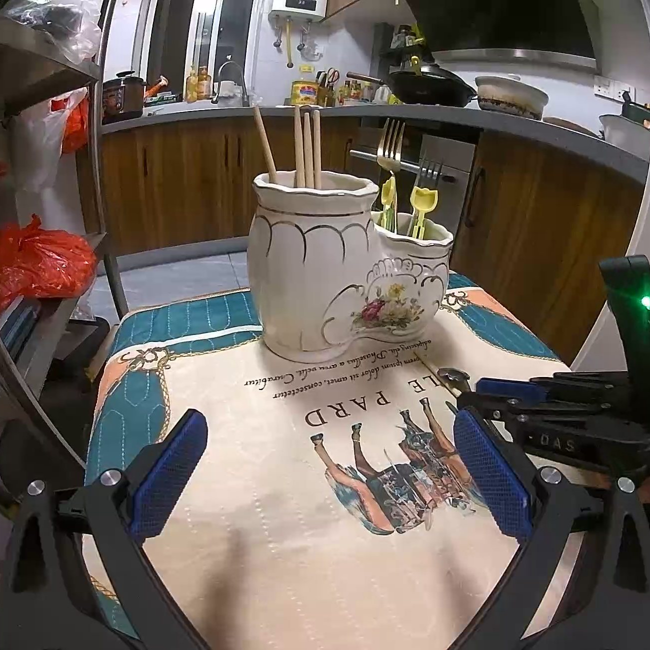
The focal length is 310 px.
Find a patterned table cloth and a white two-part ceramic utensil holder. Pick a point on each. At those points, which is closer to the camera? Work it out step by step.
Patterned table cloth: pixel (332, 540), depth ≈ 13.0 cm
White two-part ceramic utensil holder: pixel (332, 269), depth ≈ 18.6 cm
Depths: 13.0 < 18.6
Closer: patterned table cloth
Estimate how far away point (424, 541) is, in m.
0.130
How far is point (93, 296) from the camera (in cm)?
117.1
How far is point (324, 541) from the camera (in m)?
0.130
